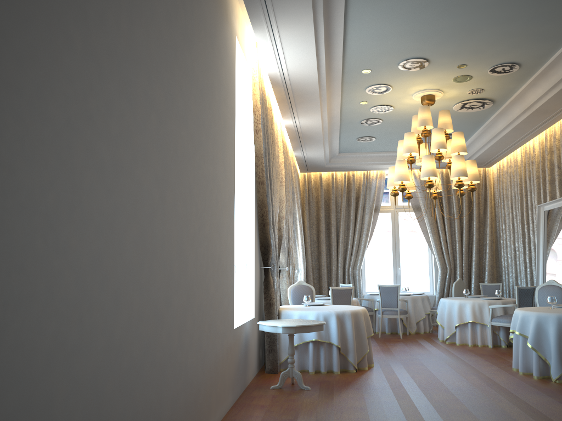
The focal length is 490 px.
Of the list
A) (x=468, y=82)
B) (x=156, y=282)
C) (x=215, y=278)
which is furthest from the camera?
(x=468, y=82)

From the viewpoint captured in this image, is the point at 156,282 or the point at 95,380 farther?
the point at 156,282

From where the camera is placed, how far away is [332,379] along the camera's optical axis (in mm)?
6247

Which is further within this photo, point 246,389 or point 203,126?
point 246,389

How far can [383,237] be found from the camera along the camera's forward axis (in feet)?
64.0

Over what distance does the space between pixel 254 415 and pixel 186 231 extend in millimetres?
2163

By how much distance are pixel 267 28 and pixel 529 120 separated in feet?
18.7

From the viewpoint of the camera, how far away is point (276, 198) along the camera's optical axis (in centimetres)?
817

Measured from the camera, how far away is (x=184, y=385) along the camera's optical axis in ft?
11.3

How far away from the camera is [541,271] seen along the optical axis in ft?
30.0

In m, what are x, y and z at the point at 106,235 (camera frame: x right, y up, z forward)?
(-0.82, -0.12, 2.30)

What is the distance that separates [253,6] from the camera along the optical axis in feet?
16.3

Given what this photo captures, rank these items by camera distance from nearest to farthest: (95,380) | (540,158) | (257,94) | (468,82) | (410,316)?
(95,380) → (257,94) → (468,82) → (540,158) → (410,316)

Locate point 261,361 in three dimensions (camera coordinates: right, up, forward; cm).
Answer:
(-28, -219, 703)

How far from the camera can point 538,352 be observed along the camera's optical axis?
6228mm

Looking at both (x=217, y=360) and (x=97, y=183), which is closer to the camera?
(x=97, y=183)

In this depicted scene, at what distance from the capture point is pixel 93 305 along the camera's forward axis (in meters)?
2.15

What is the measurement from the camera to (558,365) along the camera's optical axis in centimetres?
598

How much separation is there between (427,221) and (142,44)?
10878 mm

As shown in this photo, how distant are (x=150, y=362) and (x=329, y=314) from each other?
4.19m

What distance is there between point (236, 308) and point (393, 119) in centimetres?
512

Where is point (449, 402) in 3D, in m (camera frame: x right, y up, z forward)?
(1.76, -2.01, 5.10)

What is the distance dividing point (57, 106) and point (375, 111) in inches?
300
